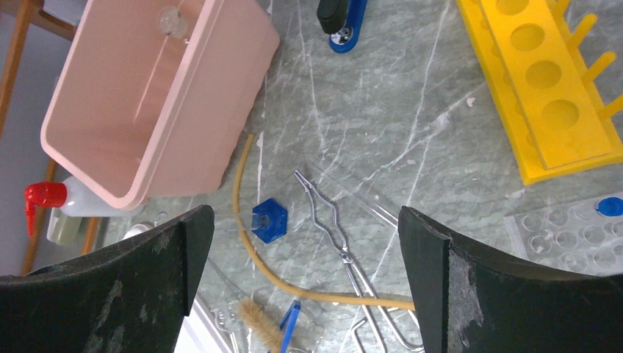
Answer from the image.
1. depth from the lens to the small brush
approximately 39.0 cm
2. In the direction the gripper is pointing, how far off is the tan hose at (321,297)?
approximately 4.9 cm
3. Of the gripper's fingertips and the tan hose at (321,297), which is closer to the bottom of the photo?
the tan hose at (321,297)
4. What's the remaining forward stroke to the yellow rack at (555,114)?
approximately 9.8 cm
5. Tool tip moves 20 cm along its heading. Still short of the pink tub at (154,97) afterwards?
yep
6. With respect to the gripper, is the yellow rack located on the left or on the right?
right
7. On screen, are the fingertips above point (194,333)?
yep
